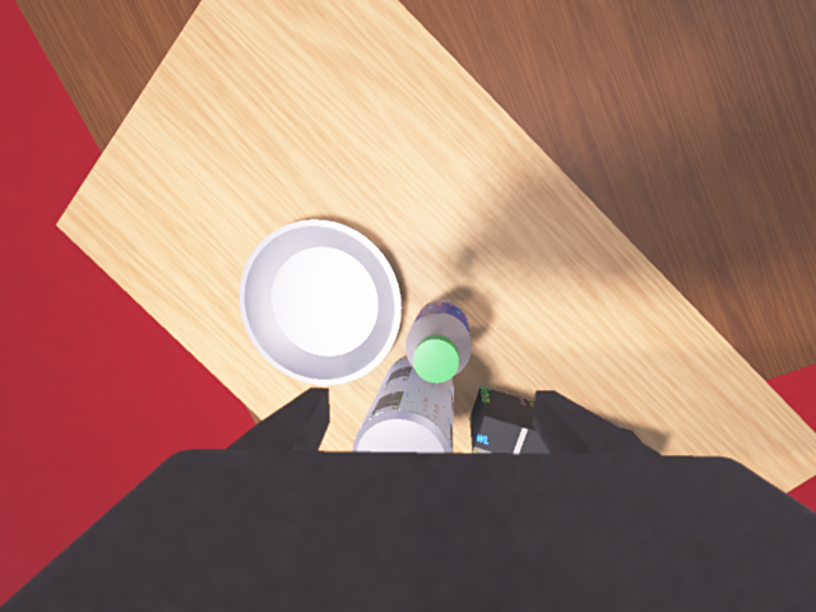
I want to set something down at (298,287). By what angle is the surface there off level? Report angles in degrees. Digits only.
0
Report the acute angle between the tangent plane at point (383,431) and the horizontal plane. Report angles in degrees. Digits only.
0
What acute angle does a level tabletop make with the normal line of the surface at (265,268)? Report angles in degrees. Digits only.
55
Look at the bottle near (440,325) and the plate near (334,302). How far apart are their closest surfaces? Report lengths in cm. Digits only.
1.2
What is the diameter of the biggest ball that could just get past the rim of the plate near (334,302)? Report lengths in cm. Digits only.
14.2
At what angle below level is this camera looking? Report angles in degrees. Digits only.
77
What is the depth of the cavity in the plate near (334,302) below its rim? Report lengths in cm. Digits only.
1.5
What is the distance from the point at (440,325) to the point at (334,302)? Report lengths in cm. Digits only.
12.5
